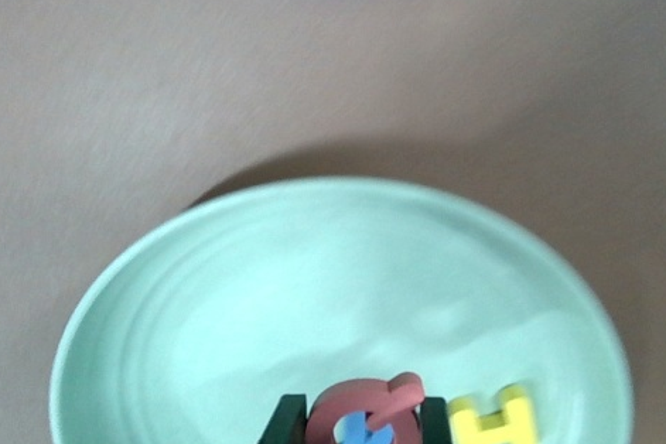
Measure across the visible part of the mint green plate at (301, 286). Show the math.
Real size ≈ 17.4 cm
Edges: (64, 334), (617, 337)
Size in pixels = √((617 - 64)² + (337 - 334)²) = 553 px
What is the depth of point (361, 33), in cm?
16.6
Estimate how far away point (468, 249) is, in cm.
18.3
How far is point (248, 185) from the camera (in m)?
0.183
